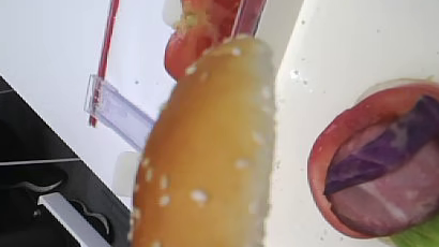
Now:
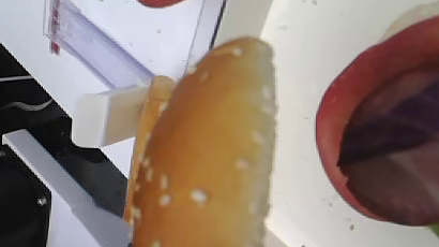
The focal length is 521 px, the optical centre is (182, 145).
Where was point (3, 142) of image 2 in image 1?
[39, 202]
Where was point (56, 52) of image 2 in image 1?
[93, 124]
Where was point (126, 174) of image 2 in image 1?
hidden
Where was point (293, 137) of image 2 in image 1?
[292, 185]
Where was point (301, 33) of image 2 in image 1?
[296, 105]
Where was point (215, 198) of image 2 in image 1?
moved
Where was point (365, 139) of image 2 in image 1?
[342, 173]
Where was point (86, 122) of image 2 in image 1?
[124, 175]
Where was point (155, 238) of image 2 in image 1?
moved
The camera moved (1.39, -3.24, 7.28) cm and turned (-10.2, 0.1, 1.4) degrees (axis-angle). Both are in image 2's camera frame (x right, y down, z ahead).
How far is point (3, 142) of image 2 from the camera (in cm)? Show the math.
Match in image 1: (39, 202)
Lens distortion: small
With the camera's turn undone = (39, 202) rotated by (10.2, -0.1, -1.4) degrees = (39, 112)
Parallax in x = 39 - 3 = 36 px
Pixels from centre = 39 - 182 = -143 px
Depth = (focal length * move right - pixels from centre * move ahead) / parallax = (521 * 1.39 - (-143) * 7.28) / 36 = (724.19 - (-1041.04)) / 36 = 1765.23 / 36 = 49.0 cm
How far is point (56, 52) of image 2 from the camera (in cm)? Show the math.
Match in image 1: (93, 124)
Lens distortion: small
With the camera's turn undone = (93, 124) rotated by (10.2, -0.1, -1.4) degrees = (88, 32)
Parallax in x = 88 - 56 = 32 px
Pixels from centre = 88 - 182 = -94 px
Depth = (focal length * move right - pixels from centre * move ahead) / parallax = (521 * 1.39 - (-94) * 7.28) / 32 = (724.19 - (-684.32)) / 32 = 1408.51 / 32 = 44.0 cm
